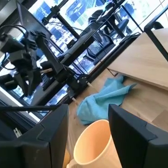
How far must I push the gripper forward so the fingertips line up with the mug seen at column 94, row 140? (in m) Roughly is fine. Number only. 0.14
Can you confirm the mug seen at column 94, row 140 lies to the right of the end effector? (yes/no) yes
